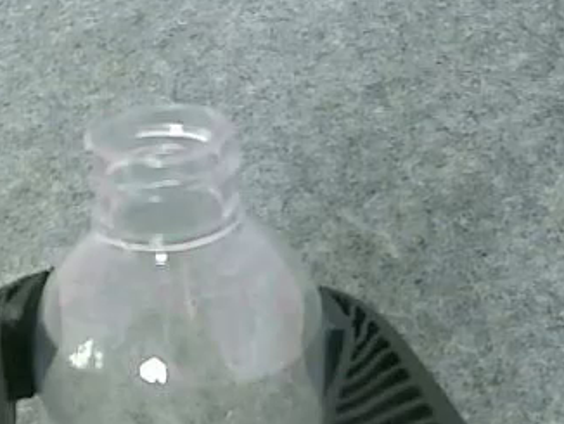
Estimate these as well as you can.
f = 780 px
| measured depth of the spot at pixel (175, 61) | 0.315 meters |
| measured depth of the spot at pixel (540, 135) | 0.263 meters |
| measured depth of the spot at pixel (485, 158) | 0.269 meters |
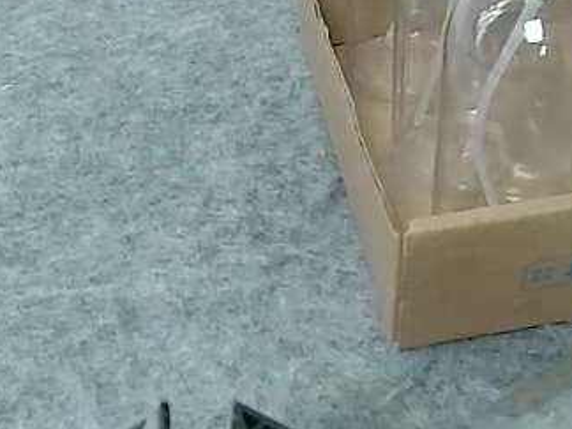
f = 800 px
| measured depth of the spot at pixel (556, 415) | 0.191 meters |
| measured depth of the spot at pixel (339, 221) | 0.275 meters |
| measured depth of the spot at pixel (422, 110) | 0.270 meters |
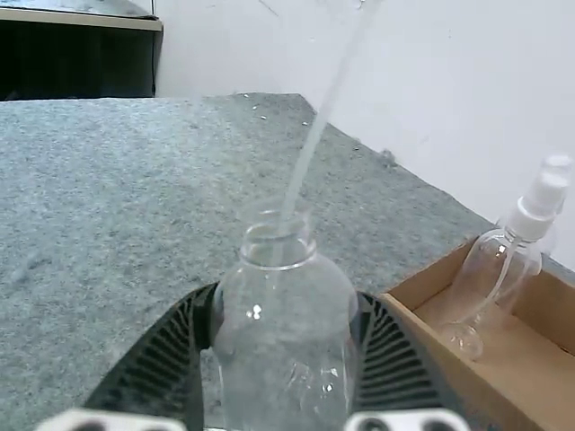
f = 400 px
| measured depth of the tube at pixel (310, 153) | 0.571 meters |
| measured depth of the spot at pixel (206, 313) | 0.116 meters |
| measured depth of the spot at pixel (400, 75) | 0.604 meters |
